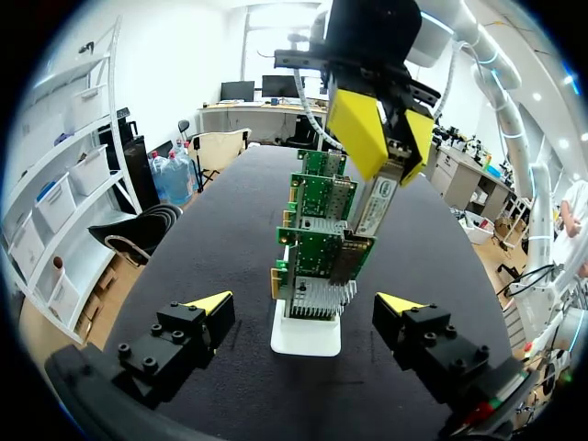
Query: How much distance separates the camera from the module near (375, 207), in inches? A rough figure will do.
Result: 4 inches
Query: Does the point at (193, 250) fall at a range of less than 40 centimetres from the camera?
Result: yes
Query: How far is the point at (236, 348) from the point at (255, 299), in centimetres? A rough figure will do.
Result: 7 centimetres
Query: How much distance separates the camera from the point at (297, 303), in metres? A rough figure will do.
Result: 0.16 metres
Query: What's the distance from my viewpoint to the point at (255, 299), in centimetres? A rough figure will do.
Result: 23 centimetres
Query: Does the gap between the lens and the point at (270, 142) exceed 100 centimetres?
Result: yes
